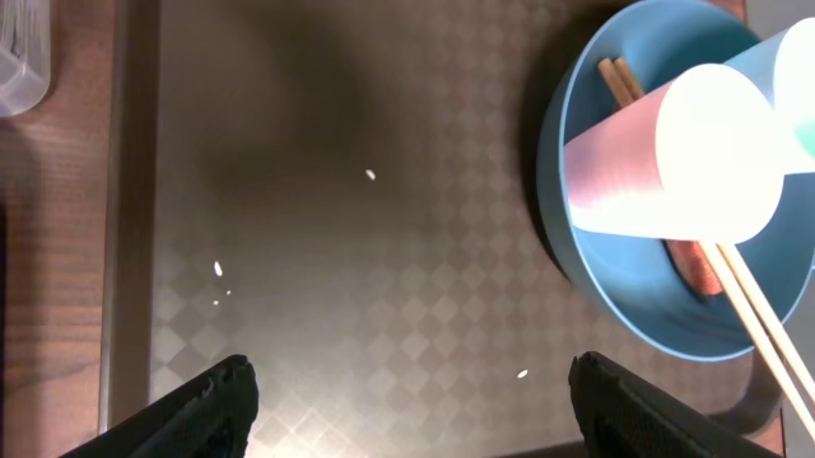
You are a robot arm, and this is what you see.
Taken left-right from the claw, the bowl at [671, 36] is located 160 millimeters right.
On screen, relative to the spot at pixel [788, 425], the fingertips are higher.
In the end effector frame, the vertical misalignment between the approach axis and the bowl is 68 millimeters up.
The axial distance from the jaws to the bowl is 206 millimeters.
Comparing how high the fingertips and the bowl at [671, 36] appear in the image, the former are lower.
